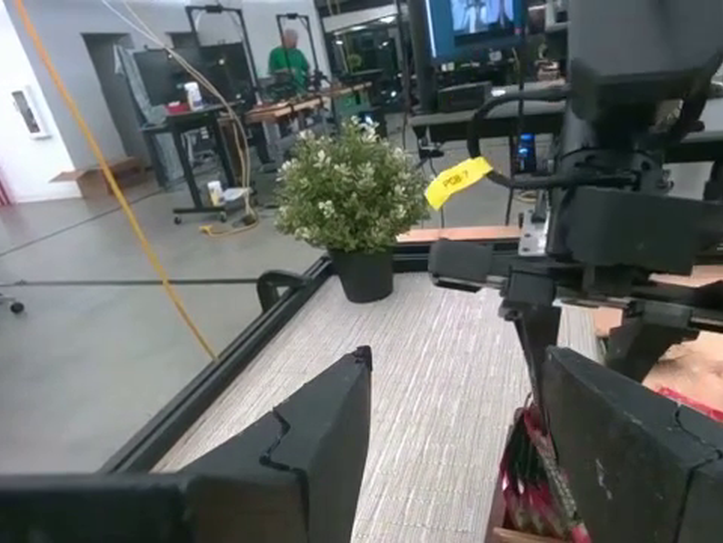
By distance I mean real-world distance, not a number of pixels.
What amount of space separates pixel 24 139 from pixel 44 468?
16.933 ft

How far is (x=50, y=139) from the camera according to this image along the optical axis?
224.50 inches

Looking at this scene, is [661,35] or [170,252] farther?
[170,252]

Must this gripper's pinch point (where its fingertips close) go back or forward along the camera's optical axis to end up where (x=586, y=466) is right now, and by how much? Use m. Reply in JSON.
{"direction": "back", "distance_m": 0.027}

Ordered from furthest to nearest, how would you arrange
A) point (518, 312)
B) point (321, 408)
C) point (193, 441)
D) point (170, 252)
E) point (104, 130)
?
point (104, 130)
point (170, 252)
point (193, 441)
point (518, 312)
point (321, 408)

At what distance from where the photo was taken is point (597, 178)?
23.2cm

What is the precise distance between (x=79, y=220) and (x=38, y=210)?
0.900m

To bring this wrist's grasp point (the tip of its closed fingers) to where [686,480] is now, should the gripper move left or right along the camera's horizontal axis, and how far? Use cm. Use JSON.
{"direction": "right", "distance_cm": 1.9}

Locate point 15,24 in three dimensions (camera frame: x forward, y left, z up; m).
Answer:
(5.209, 3.433, 2.462)

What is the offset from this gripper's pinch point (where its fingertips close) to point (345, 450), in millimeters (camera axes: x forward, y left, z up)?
(-27, 23, -9)

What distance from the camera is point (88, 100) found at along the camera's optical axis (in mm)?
5324

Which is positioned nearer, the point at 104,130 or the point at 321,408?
the point at 321,408

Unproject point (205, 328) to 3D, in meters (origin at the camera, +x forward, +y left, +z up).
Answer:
(2.603, 0.797, -0.293)

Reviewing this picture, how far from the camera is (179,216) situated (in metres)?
4.983

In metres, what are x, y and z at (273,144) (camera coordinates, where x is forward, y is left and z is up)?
(4.868, 0.843, 1.241)

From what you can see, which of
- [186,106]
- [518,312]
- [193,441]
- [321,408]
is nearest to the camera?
[321,408]

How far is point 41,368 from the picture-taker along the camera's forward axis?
8.342 feet

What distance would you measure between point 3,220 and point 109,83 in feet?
6.289

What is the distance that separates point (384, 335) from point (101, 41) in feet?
19.541

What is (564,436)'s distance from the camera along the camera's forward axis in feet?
0.296

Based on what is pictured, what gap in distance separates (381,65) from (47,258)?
358.9 centimetres

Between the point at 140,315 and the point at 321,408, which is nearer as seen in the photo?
the point at 321,408

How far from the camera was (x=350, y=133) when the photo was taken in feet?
1.828

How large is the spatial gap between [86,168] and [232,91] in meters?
2.399

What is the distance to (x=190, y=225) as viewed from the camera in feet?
14.964

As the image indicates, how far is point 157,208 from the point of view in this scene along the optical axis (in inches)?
210.02

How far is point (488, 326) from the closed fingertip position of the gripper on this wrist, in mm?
435
